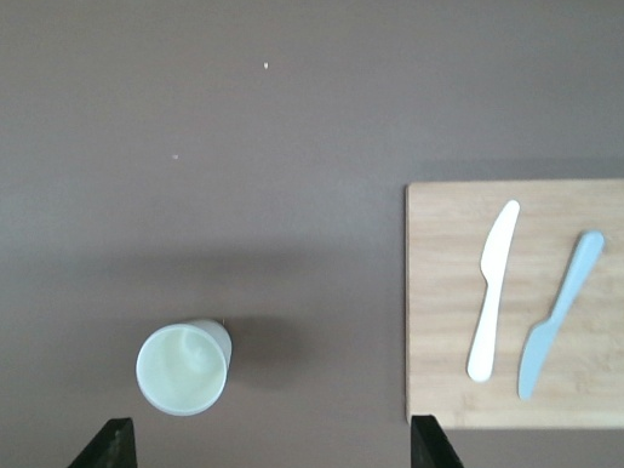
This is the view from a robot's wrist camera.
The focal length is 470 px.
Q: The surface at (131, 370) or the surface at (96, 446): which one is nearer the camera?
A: Going with the surface at (96, 446).
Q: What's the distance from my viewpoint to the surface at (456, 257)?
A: I'd say 0.449 meters.
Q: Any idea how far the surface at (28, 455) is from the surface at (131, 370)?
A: Roughly 0.143 meters in a straight line.
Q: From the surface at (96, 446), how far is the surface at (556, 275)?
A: It comes to 0.434 meters.
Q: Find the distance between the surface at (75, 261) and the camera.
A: Roughly 0.468 meters from the viewpoint.
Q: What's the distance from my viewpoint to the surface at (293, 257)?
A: I'd say 0.466 meters.
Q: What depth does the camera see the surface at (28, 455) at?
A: 0.468 meters from the camera.
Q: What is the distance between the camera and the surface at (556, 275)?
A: It's 0.446 meters away.
